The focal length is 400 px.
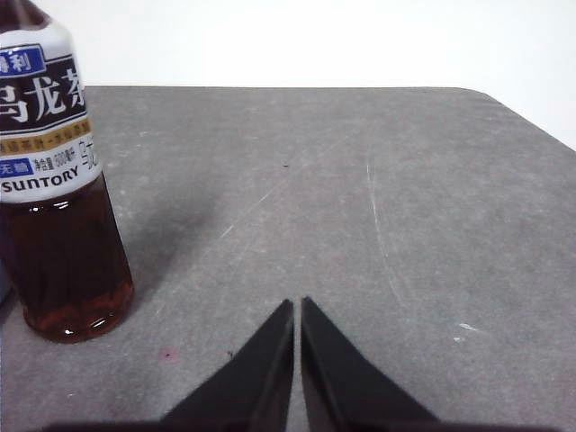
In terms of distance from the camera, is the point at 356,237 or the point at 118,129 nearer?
the point at 356,237

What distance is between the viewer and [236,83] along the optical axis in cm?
66.5

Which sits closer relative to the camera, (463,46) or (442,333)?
(442,333)

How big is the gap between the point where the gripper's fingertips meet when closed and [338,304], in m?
0.161

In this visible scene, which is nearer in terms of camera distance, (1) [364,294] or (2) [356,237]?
(1) [364,294]

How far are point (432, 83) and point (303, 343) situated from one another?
68.0cm

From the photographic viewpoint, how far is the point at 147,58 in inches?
24.84

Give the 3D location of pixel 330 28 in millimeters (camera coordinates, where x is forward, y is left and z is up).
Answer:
(635, -55, 291)

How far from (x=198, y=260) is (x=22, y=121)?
0.529 ft

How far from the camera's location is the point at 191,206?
368 mm

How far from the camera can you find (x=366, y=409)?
0.227ft

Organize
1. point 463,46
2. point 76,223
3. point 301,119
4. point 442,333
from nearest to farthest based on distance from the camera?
point 76,223, point 442,333, point 301,119, point 463,46

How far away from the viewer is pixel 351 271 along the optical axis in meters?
0.307

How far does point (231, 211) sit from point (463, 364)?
21.8 cm

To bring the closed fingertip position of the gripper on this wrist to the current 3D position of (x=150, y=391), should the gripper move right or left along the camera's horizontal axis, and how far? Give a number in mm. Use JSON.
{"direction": "left", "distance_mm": 79}

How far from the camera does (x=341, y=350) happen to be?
89 mm

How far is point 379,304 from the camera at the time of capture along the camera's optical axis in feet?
0.916

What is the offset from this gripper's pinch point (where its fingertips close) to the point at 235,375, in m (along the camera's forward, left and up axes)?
(-0.043, 0.013, -0.002)

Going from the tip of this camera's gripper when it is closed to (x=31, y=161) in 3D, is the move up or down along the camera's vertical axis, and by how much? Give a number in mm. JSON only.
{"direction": "up", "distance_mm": 53}

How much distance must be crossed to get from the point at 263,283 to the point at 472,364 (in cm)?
14.3

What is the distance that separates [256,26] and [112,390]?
55.8 centimetres

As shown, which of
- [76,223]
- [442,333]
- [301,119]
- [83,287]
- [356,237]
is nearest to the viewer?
[76,223]

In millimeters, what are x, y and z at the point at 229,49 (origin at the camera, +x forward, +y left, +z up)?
(637, 103, 259)

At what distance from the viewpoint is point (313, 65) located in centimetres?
66.3

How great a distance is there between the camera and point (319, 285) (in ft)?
0.958

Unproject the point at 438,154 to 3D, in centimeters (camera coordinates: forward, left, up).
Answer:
(48.4, -17.1, 7.2)

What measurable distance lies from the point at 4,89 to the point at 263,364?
15.9 cm
